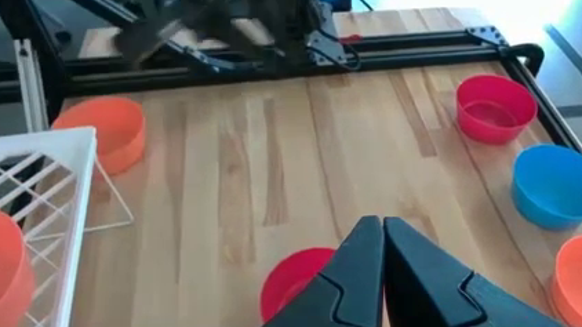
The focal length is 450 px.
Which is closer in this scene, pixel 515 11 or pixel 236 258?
pixel 236 258

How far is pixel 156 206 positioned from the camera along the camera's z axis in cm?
59.5

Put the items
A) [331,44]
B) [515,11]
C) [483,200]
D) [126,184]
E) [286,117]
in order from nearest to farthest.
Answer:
1. [483,200]
2. [126,184]
3. [286,117]
4. [331,44]
5. [515,11]

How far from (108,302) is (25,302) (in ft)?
0.597

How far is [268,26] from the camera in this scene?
0.360m

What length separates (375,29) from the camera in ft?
2.686

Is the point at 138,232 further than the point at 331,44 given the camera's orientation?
No

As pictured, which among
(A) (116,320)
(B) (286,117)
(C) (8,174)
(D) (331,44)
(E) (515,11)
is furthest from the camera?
(E) (515,11)

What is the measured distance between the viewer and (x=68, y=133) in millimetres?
467

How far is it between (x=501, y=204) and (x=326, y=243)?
0.239 m

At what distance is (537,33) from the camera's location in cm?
237.0

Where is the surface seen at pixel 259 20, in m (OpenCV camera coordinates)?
(-0.023, -0.112, 0.357)

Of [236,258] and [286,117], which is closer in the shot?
[236,258]

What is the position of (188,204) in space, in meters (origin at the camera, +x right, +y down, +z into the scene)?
(-0.128, 0.053, 0.594)

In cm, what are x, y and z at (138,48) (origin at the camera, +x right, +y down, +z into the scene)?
(-10.6, -8.1, 33.4)

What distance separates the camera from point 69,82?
2.414 feet

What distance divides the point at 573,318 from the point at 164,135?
572 mm

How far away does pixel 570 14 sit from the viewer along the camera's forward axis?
8.159ft

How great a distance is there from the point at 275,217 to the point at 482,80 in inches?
15.10

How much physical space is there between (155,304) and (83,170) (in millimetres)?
166

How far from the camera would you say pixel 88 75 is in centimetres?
75.8

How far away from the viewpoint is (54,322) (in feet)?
1.130

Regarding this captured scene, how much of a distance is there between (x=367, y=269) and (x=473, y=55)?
0.773 meters
